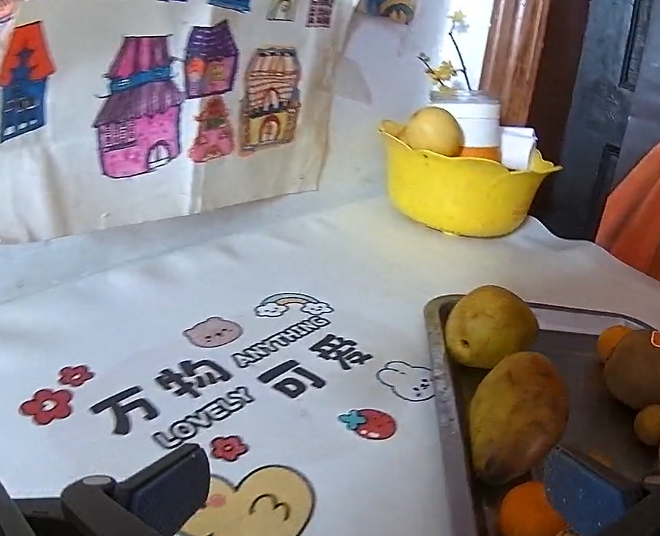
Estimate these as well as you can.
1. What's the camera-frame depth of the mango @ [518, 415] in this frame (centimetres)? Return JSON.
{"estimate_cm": 23.1}
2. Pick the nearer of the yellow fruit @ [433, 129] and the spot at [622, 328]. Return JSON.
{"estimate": "spot at [622, 328]"}
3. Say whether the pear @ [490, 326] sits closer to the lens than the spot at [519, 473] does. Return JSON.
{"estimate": false}
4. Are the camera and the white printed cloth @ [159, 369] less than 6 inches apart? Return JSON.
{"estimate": false}
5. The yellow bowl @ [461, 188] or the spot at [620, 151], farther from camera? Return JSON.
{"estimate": "spot at [620, 151]"}
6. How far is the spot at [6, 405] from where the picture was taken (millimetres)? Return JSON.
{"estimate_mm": 242}
